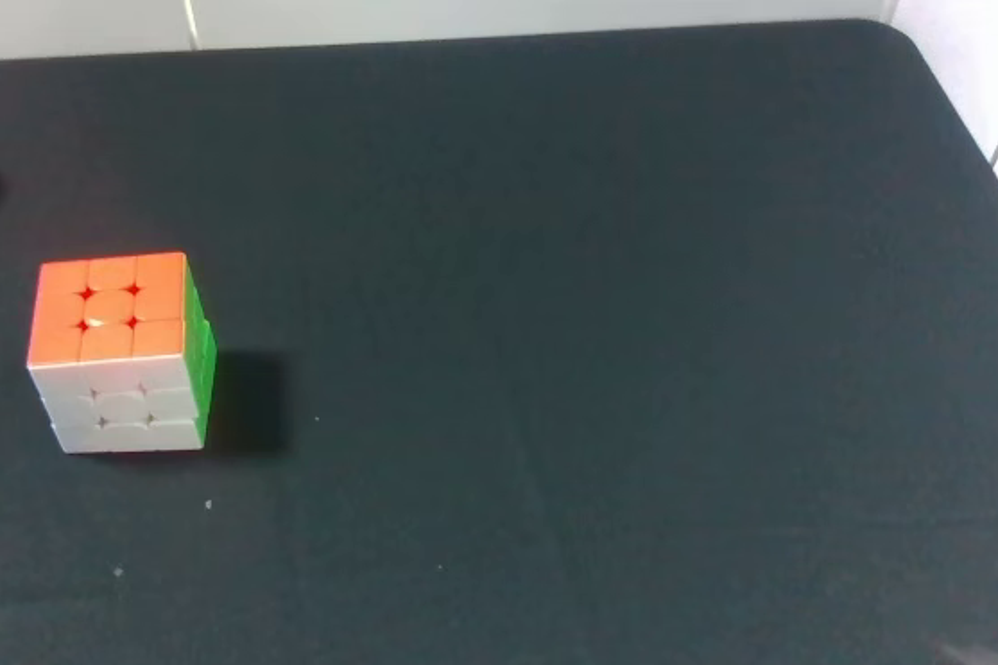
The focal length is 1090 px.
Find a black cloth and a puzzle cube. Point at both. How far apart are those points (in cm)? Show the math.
Black cloth: pixel (577, 536), depth: about 42.8 cm
Puzzle cube: pixel (122, 348), depth: about 40.7 cm
Offset in the image plane: about 18.6 cm
Depth offset = 42.8 - 40.7 = 2.1 cm
Total distance = sqrt(offset in the image plane^2 + depth offset^2) = sqrt(18.6^2 + 2.1^2) = 18.7 cm
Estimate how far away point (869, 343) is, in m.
0.50
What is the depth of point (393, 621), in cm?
40.4
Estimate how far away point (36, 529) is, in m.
0.43
